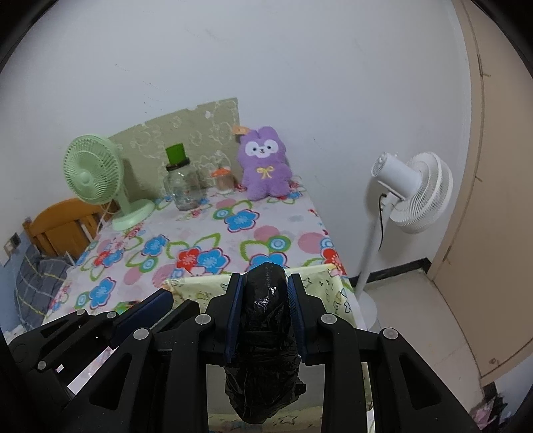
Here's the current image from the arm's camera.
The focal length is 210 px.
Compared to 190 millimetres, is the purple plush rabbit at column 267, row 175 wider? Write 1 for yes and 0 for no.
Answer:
0
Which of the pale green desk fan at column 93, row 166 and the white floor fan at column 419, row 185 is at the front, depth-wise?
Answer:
The pale green desk fan
